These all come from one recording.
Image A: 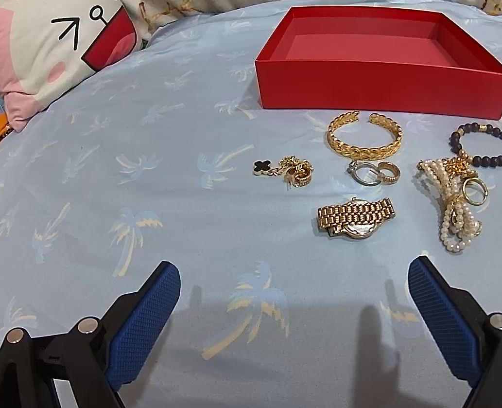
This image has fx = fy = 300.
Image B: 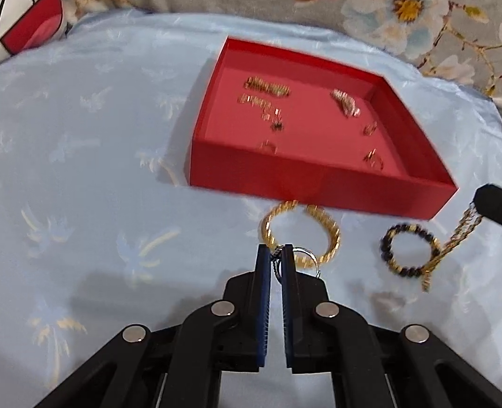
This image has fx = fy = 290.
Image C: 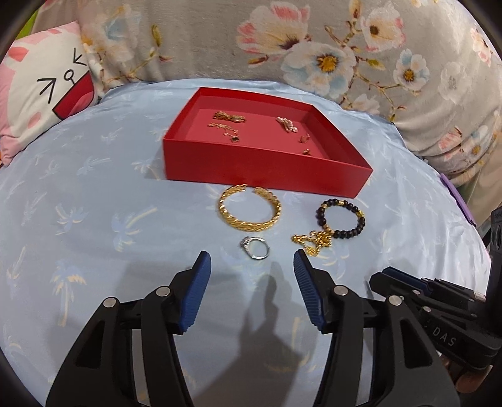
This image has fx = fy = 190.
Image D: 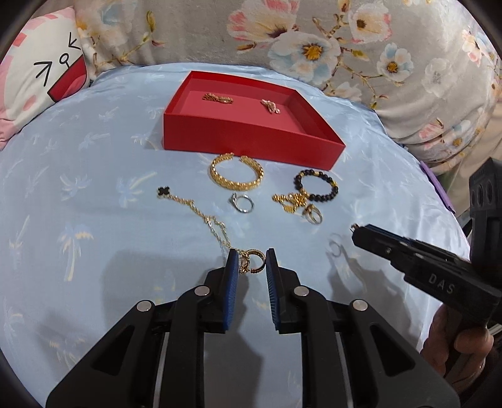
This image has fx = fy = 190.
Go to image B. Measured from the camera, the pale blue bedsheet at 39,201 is 7 inches away.
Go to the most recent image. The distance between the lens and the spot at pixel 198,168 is 8 inches.
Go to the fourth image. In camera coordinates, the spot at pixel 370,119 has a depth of 23 inches.
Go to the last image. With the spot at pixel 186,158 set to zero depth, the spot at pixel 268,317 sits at -3 inches.
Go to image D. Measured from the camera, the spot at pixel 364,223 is 9 inches away.
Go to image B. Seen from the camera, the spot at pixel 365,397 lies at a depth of 2 inches.
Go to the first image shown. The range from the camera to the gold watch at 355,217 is 6 inches.
